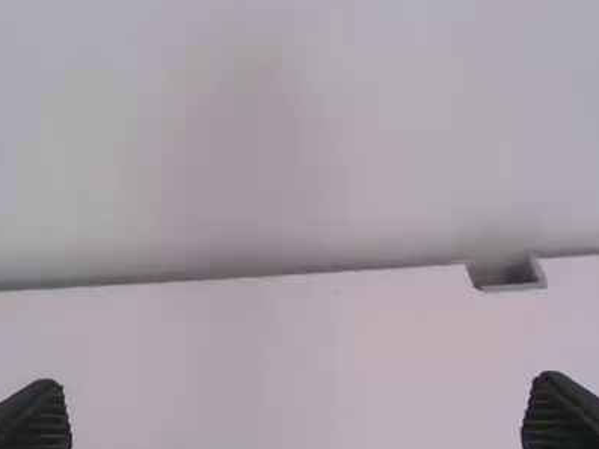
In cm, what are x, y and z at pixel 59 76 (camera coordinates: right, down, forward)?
(-15.3, -9.5, 36.9)

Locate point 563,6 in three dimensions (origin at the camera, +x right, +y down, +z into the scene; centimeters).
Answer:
(16.6, -13.7, 36.3)

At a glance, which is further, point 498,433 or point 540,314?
point 540,314

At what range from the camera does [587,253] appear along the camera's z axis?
1.855 feet

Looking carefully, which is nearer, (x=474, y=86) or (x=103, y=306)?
(x=474, y=86)

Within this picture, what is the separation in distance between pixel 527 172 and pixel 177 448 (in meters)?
0.339

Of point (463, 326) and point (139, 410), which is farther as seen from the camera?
point (463, 326)

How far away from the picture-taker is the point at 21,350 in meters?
0.451

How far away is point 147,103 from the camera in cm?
39.2

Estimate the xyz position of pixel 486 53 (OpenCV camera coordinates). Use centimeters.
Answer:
(12.4, -11.4, 38.6)

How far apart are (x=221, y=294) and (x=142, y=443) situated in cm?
13.2

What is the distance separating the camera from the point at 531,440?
95 mm

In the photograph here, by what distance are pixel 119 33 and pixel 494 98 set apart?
0.843ft

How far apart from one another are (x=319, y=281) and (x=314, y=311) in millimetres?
31

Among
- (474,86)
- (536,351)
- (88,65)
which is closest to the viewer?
(88,65)

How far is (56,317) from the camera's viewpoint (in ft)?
1.546

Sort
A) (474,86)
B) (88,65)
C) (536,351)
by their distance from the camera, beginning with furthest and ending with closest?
(536,351) → (474,86) → (88,65)

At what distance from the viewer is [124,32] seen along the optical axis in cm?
35.1

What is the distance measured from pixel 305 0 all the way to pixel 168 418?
0.978ft

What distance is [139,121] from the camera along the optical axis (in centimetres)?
40.2

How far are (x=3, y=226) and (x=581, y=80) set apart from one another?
44.9cm

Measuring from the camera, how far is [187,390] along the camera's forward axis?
438mm

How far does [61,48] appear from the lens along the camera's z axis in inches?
13.95
